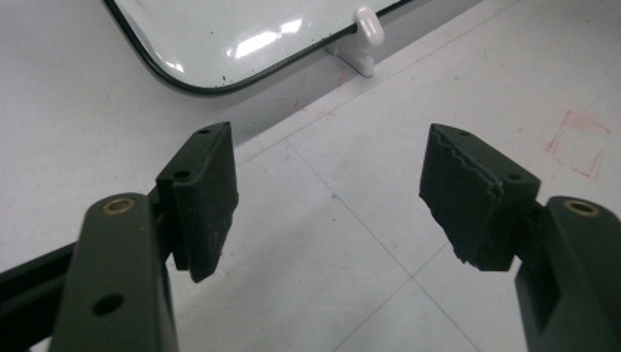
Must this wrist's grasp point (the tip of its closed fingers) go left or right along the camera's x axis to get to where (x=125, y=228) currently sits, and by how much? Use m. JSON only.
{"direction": "left", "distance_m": 0.044}

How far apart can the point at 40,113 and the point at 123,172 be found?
6.7cm

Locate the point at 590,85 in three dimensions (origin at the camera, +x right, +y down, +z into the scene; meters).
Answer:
(0.184, -0.059, 0.207)

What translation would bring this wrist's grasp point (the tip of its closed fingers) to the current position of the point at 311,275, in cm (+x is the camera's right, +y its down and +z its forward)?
(-0.4, 4.7, 2.8)

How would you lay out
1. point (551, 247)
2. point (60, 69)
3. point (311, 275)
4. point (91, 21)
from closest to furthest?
point (551, 247) → point (311, 275) → point (60, 69) → point (91, 21)

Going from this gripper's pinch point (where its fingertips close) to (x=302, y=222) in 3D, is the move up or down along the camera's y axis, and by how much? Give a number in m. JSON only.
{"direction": "down", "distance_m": 0.026}

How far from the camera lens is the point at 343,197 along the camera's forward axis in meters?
0.16

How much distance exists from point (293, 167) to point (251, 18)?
0.07 m

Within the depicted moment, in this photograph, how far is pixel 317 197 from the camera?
15.5cm

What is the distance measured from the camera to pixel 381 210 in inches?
6.03

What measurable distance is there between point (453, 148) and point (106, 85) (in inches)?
7.64

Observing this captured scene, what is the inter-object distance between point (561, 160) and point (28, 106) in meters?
0.30

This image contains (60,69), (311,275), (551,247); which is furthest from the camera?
(60,69)

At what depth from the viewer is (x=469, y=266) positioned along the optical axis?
141mm

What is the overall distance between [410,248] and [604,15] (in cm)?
26.7

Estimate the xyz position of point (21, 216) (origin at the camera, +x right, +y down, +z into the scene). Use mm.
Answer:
(-131, 18, 143)

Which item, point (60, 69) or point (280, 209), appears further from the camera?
point (60, 69)

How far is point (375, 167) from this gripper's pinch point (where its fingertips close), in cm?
6.5

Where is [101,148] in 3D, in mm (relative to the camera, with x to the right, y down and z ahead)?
(-109, -14, 164)

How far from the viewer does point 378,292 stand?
0.13 meters

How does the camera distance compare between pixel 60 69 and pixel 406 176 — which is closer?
pixel 406 176

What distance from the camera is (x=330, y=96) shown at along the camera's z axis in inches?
7.47

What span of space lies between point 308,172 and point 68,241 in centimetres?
11.1

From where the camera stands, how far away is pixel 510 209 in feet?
0.24

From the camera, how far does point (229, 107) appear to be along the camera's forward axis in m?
0.18

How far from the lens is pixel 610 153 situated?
0.18m

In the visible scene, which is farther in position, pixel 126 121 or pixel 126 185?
pixel 126 121
